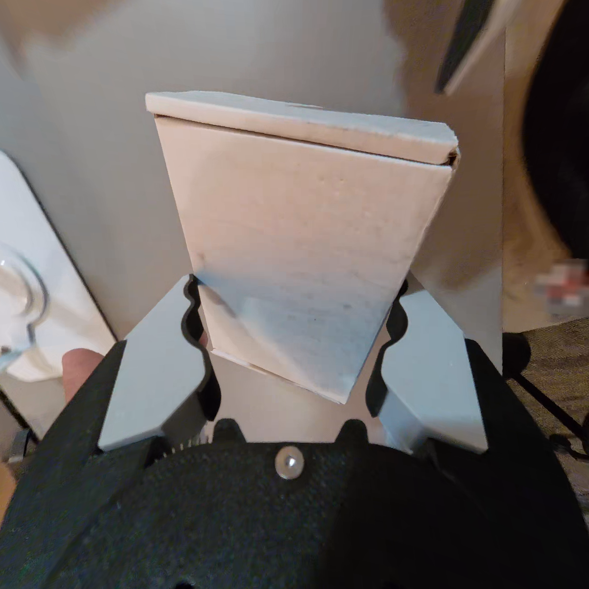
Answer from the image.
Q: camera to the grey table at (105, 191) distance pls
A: 21.6 cm
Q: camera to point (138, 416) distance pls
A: 6.2 cm
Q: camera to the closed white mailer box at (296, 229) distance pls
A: 9.9 cm
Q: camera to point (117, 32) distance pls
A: 17.6 cm
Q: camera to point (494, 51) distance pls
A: 15.6 cm
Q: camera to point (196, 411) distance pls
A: 6.7 cm
